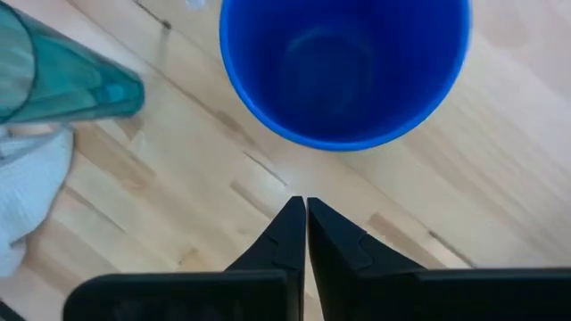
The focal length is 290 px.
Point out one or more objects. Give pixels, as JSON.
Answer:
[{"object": "mug", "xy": [343, 71]}]

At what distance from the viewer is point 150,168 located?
14.10 inches

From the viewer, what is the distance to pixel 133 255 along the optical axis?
0.369 meters

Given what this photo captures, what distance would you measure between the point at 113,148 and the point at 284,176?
0.705 ft

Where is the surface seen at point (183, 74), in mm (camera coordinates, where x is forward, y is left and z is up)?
(346, 120, 103)

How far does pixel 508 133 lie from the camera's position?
18.4cm

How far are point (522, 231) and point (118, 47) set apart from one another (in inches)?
17.00

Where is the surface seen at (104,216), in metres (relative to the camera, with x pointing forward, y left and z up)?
(0.368, 0.228, -0.070)

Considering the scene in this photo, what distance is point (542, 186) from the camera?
0.185 meters

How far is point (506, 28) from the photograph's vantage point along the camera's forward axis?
0.587ft

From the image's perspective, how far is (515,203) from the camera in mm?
187

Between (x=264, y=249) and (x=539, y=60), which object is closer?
(x=264, y=249)

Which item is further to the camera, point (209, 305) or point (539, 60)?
point (539, 60)

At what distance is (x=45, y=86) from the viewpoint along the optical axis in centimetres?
20.4

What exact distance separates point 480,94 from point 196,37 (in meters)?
0.295

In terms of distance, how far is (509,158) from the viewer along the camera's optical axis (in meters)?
0.185

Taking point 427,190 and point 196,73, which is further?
point 196,73
